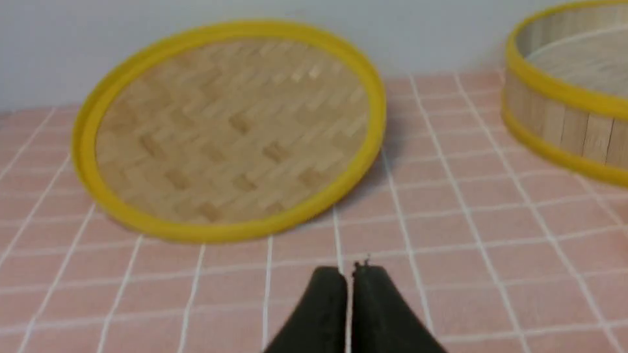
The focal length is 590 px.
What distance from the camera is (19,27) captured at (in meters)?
0.59

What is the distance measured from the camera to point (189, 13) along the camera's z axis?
0.58m

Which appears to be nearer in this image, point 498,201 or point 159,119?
point 498,201

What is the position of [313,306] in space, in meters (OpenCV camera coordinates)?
(0.000, 0.021, 0.096)

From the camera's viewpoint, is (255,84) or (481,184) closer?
(481,184)

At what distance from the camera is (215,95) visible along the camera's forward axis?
0.53 m

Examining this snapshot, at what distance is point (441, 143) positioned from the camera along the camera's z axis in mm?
508

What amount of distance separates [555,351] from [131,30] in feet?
1.58

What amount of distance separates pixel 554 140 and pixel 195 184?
0.29 meters

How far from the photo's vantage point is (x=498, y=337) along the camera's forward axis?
1.073 ft

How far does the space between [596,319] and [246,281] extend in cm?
21.2

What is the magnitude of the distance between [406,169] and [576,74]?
202 millimetres

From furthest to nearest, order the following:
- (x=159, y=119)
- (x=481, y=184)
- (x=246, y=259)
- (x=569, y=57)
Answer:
(x=569, y=57)
(x=159, y=119)
(x=481, y=184)
(x=246, y=259)

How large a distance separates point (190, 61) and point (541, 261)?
0.35 metres

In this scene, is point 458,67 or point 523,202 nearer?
point 523,202

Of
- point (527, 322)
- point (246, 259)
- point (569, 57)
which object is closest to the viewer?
point (527, 322)

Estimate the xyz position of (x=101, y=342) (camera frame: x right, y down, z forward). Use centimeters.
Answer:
(-12.3, 9.6, 35.0)

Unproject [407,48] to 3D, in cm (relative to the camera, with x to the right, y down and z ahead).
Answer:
(9.9, -13.6, 61.7)

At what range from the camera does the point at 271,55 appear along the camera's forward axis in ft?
1.80

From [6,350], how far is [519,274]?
0.31 m

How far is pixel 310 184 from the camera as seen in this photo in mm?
448

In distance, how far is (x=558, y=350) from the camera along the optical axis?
31.6cm

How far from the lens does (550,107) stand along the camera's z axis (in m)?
0.45
